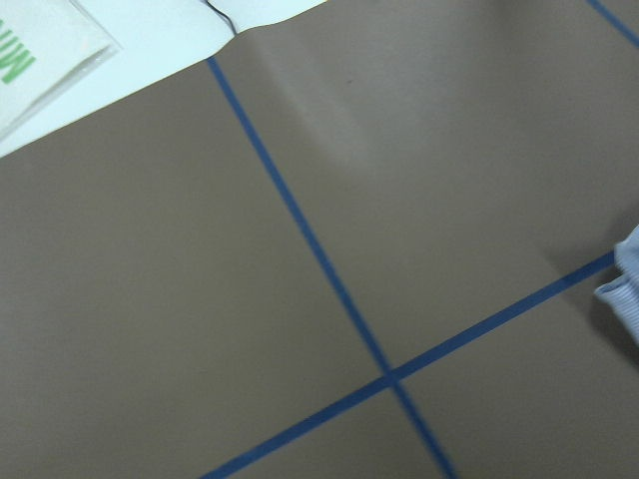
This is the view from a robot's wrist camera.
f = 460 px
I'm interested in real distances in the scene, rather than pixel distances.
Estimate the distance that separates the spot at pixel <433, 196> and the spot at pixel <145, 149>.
0.306 m
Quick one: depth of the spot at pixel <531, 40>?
0.487 m
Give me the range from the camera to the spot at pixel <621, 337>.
0.376 m
